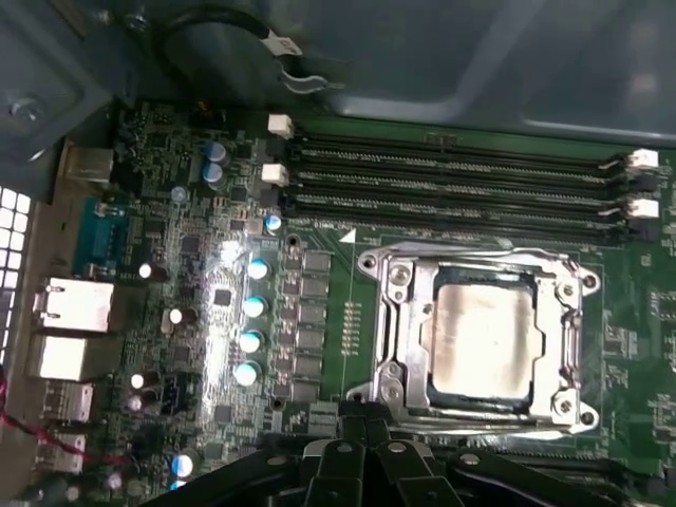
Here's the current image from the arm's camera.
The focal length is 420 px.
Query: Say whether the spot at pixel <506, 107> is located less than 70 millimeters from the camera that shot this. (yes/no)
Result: no
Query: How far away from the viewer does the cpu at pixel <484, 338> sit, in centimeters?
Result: 16.7 centimeters
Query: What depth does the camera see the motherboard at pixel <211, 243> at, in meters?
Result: 0.178 meters
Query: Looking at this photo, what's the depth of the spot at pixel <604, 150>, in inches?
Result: 7.3 inches
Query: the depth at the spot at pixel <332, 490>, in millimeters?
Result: 89 millimeters
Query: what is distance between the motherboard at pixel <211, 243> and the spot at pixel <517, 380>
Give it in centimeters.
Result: 13.8 centimeters
